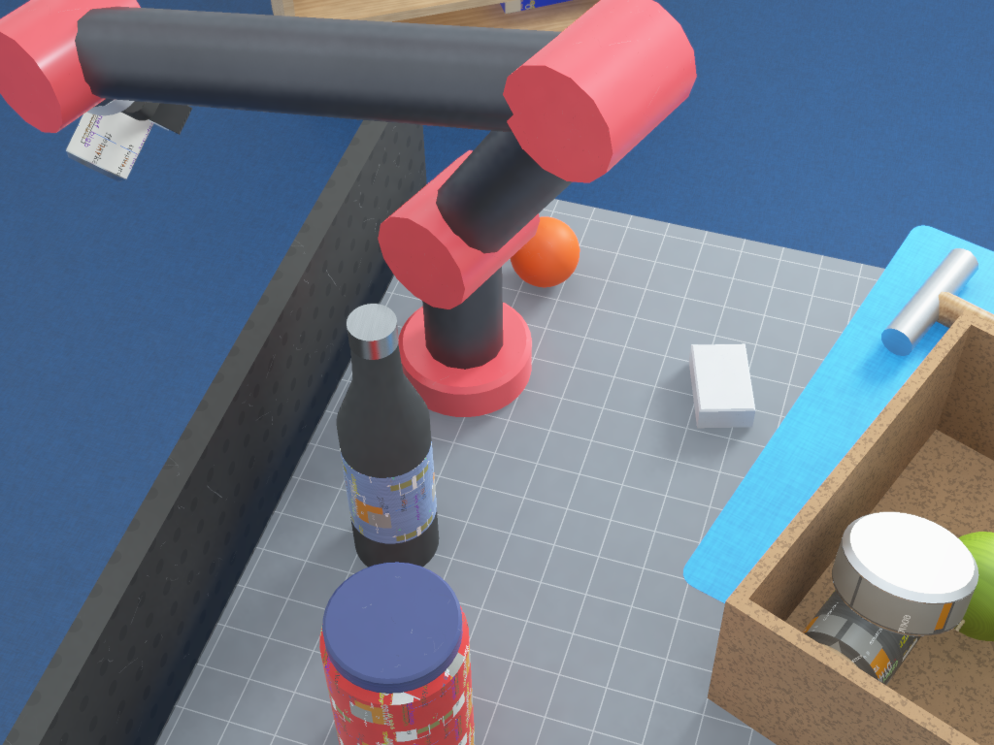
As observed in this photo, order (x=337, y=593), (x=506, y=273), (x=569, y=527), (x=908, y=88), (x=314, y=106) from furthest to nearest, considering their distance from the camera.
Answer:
(x=908, y=88)
(x=506, y=273)
(x=569, y=527)
(x=314, y=106)
(x=337, y=593)

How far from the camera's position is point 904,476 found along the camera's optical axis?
3.623ft

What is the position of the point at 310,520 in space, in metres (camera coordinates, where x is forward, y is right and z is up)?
(1.091, -0.134, -0.107)

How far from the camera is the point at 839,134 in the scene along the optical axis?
264.8 cm

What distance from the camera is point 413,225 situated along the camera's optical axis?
3.348 feet

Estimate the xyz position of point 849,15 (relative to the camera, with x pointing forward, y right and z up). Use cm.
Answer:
(286.6, 66.7, 67.6)

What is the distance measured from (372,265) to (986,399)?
498 millimetres

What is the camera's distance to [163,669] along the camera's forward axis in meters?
1.02

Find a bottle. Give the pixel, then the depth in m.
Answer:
(385, 448), 0.952 m

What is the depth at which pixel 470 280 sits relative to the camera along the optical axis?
40.56 inches

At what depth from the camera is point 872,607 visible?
92.3 centimetres

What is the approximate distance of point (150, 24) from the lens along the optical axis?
959 mm

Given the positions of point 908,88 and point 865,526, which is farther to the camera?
point 908,88

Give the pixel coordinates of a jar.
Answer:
(398,659)

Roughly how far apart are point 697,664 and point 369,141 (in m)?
0.48

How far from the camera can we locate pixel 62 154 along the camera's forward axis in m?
2.64

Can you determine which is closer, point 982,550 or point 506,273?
point 982,550

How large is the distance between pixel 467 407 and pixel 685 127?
163.4 centimetres
